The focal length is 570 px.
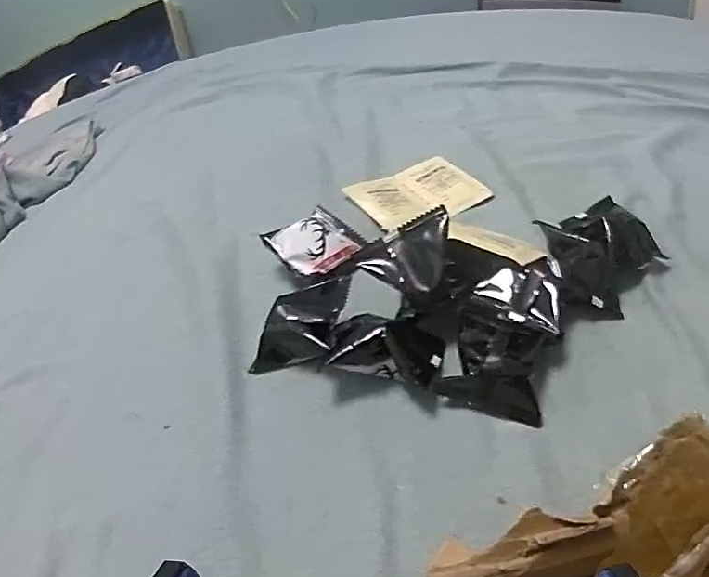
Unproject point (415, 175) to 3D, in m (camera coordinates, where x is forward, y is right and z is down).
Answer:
(0.476, 0.049, -0.096)

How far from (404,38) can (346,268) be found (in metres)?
0.539

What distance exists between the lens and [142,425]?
0.321 m

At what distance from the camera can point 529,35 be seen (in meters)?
0.744

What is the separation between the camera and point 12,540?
272mm

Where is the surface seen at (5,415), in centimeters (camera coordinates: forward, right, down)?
(35.0, -25.2, 7.7)

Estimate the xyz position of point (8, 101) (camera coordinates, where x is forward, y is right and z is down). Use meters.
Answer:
(1.618, -1.152, -0.688)

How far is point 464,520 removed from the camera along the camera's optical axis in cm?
24.8

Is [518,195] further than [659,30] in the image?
No

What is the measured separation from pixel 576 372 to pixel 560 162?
0.769 ft

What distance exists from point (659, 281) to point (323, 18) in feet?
5.194

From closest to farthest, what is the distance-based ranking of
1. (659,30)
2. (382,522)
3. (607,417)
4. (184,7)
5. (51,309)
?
(382,522) < (607,417) < (51,309) < (659,30) < (184,7)

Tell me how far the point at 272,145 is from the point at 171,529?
0.403m

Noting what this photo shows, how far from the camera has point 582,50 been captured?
2.242 feet

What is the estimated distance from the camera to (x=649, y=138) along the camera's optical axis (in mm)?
490

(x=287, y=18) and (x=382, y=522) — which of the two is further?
(x=287, y=18)

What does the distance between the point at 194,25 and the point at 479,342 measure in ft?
5.593

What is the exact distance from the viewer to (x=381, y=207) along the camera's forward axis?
43.5 centimetres

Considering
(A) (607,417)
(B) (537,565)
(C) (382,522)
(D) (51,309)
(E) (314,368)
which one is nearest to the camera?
(B) (537,565)

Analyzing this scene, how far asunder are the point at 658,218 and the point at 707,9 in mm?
1652

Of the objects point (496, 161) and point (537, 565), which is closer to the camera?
point (537, 565)

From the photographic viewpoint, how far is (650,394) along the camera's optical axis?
0.928 feet

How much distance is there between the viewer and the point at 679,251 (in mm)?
367
